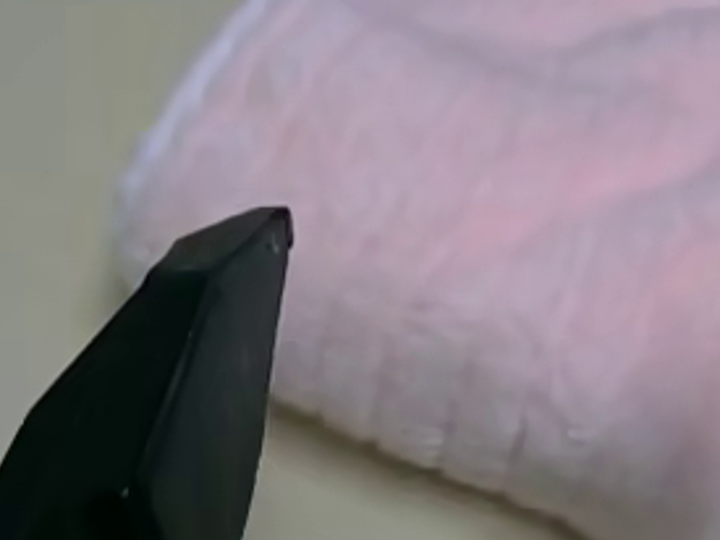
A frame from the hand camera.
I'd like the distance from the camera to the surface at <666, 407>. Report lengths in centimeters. about 18.5 cm
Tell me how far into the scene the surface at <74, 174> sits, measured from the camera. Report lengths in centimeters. about 26.8 cm
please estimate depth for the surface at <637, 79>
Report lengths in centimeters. about 22.7 cm
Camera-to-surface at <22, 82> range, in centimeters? about 28.7 cm
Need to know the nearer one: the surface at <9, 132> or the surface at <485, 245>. the surface at <485, 245>
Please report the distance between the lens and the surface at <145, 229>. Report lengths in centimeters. about 21.6 cm
